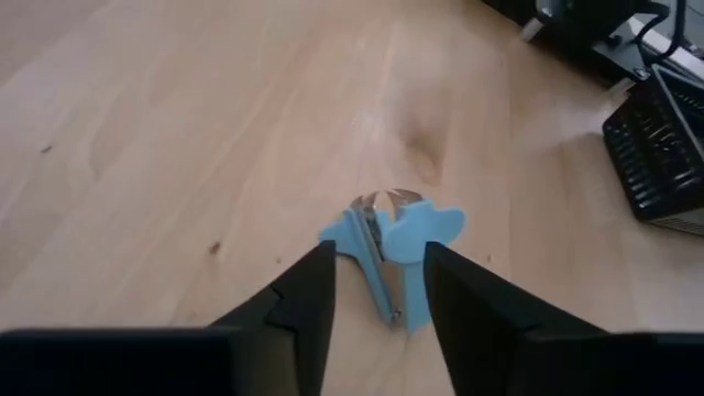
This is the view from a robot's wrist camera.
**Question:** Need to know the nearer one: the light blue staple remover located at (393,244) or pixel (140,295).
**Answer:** Pixel (140,295)

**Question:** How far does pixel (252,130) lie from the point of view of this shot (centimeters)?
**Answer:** 16.4 cm

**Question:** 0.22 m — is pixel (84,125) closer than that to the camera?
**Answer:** Yes

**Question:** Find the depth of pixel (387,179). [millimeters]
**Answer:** 182 mm

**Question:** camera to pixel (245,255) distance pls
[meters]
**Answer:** 0.138 m

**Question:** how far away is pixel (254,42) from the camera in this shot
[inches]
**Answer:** 7.4 in

